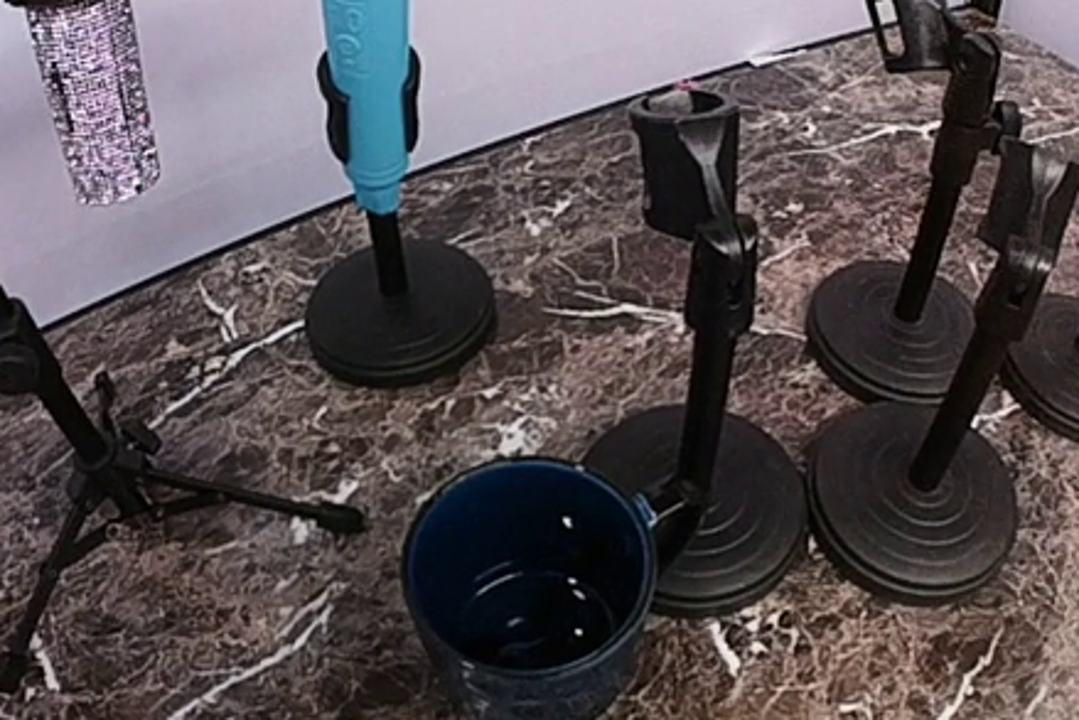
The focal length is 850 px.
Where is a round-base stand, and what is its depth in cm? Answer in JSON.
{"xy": [372, 340], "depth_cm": 46.4}
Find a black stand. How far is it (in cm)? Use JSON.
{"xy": [886, 323], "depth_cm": 42.2}
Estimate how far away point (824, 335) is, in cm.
42.7
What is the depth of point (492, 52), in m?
0.58
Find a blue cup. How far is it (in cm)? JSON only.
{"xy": [532, 556], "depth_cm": 34.2}
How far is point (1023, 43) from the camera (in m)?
0.67
